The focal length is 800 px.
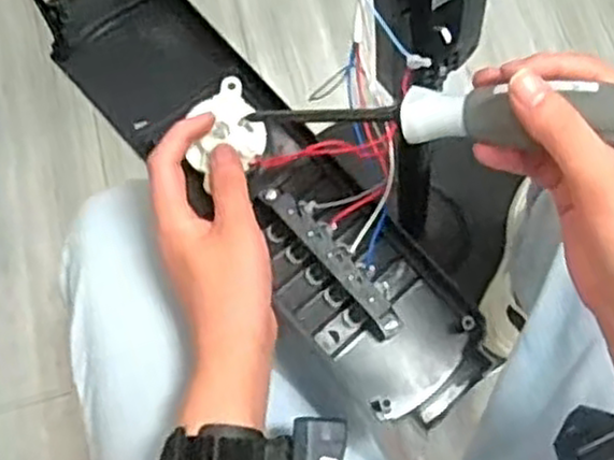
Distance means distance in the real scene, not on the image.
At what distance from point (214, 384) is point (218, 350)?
0.02 m

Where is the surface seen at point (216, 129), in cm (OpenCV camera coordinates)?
(-5.4, -6.3, 50.5)

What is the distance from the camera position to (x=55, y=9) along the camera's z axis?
1.772 feet

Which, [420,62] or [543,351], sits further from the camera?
[543,351]

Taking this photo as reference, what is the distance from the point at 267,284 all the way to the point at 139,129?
14.2 centimetres

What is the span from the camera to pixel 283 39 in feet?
4.28

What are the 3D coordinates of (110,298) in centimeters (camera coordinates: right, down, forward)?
(-12.1, 4.2, 53.2)

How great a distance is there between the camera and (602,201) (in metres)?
0.33

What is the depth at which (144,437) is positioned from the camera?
1.632ft

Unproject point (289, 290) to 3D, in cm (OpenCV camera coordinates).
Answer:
(-0.9, 3.7, 51.2)

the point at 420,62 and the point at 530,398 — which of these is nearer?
the point at 420,62

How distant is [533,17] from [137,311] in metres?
1.01

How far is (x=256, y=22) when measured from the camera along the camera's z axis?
1328 mm

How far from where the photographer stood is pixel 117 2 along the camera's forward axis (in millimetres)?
541

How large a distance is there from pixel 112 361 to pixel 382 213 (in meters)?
0.19

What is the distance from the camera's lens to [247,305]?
18.17 inches

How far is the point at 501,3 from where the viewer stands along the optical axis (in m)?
1.33

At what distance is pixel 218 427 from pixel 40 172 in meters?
0.92

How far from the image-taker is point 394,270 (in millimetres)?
517

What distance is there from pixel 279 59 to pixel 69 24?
0.78 m
